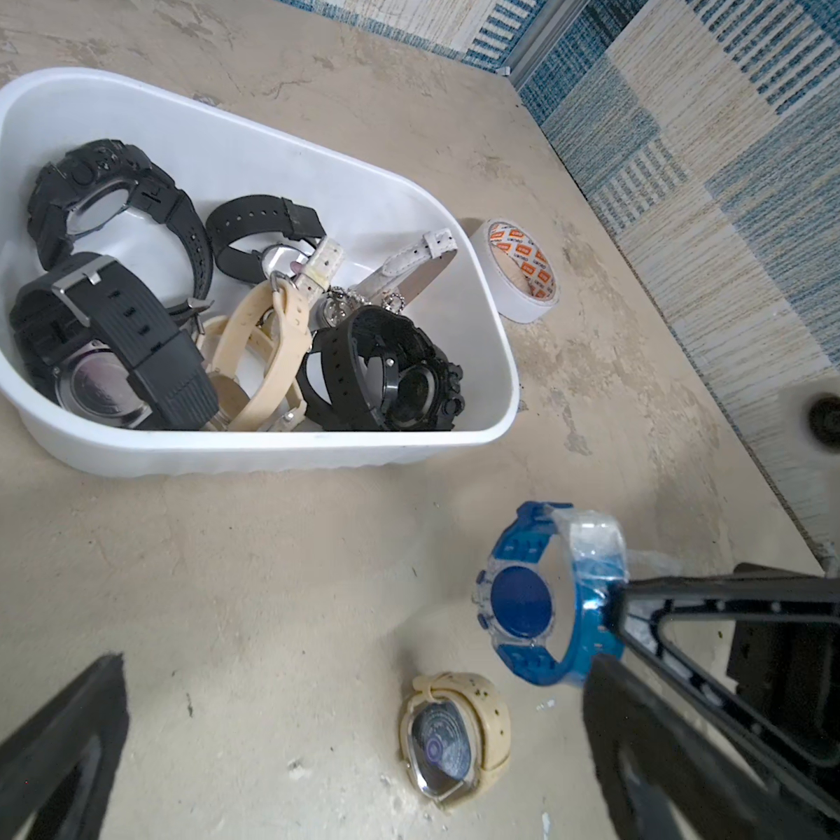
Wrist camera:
1. how much further forward from fingertips to the white tape roll
32.1 centimeters in the pointing direction.
2. how much further forward from fingertips to the storage box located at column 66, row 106
16.0 centimeters in the pointing direction.
3. how much further forward from fingertips to the blue watch
7.1 centimeters in the pointing direction.
4. Would you need to slide right to line up with the white tape roll?
yes
5. Give me the in-plane correction for aiming the gripper at the storage box.
Just 11.9 centimeters to the left and 10.4 centimeters up.
6. Please say if the blue watch is on the left or right of the tool.
Pretty sure it's right.
